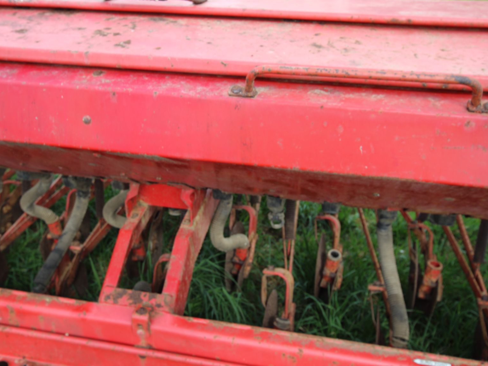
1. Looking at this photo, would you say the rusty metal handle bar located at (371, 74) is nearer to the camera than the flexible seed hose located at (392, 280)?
yes
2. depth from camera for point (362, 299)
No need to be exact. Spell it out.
one hundred eighty-eight centimetres
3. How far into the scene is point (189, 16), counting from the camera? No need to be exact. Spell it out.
one hundred forty-six centimetres
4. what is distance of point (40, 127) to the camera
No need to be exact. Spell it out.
one hundred twenty-three centimetres
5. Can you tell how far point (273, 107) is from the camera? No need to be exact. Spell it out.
one hundred thirteen centimetres
